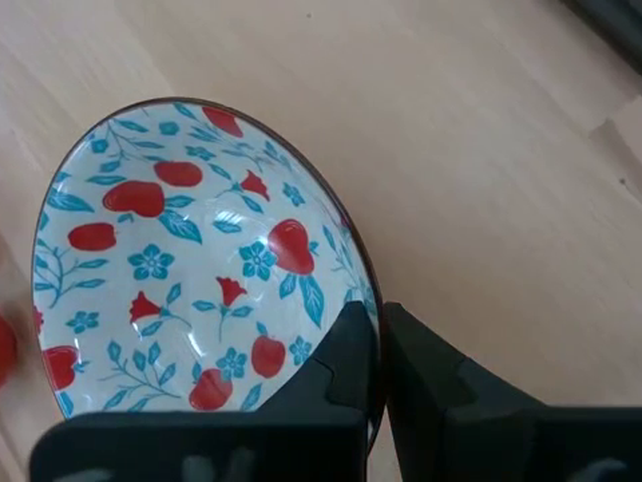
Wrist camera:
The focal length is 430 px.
### What is the Euclidean distance between the point at [466, 222] and the point at [577, 285]?
A. 114 mm B. 78 mm
B

### Which sits further from the lens, the point at [262, 82] or the point at [466, 222]?
A. the point at [466, 222] B. the point at [262, 82]
B

### the depth at the point at [577, 285]?
A. 265 mm B. 132 mm C. 1061 mm D. 530 mm
A

### Which is at less depth: the point at [408, 63] or the point at [404, 429]?
A. the point at [408, 63] B. the point at [404, 429]
B

### what is distance of the point at [67, 46] to the camera
A. 221 mm B. 785 mm C. 417 mm
C

### How far away does the point at [47, 161] sit from the point where this was shot?
A. 88 mm B. 193 mm C. 424 mm
C

### how far is the point at [408, 63] from the point at [404, 429] in real life
A. 442 mm B. 277 mm C. 707 mm D. 173 mm
B

